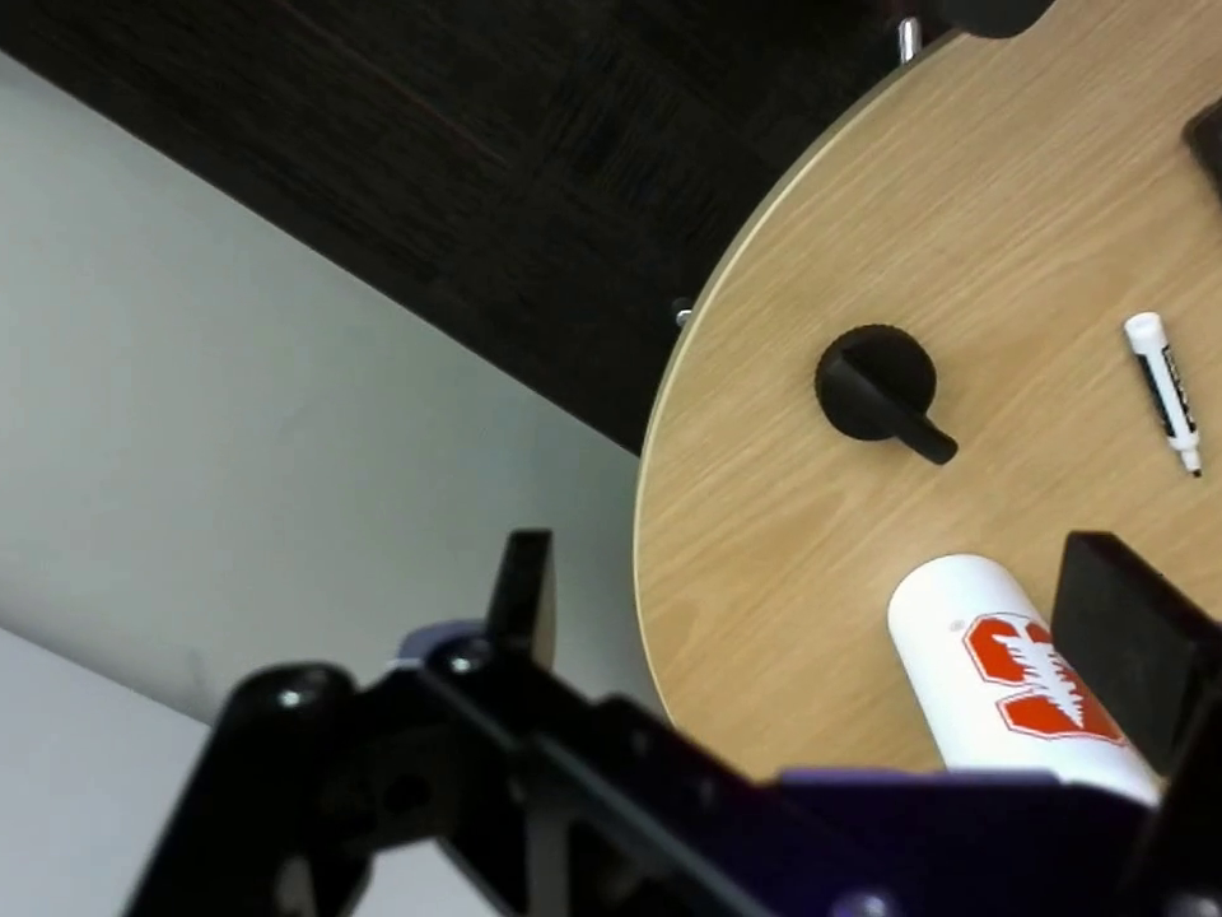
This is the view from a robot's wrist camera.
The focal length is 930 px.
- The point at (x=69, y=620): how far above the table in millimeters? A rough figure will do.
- The point at (x=69, y=620) is 78 mm above the table.
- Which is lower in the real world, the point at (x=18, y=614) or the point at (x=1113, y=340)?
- Of the point at (x=18, y=614) and the point at (x=1113, y=340), the point at (x=1113, y=340) is lower.
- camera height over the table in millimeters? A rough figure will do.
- The camera is 530 mm above the table.
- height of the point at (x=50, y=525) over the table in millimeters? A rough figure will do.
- Relative to the table, the height of the point at (x=50, y=525) is 16 mm.
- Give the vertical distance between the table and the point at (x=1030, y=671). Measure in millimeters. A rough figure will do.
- Relative to the table, the height of the point at (x=1030, y=671) is 117 mm.
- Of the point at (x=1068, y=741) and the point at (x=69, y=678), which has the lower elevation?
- The one that's lower is the point at (x=69, y=678).
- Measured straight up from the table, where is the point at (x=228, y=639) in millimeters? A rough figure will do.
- The point at (x=228, y=639) is 36 mm above the table.
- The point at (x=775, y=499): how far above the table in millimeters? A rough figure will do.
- Measured up from the table, the point at (x=775, y=499) is at 0 mm.
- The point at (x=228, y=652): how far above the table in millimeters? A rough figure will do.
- Measured up from the table, the point at (x=228, y=652) is at 47 mm.
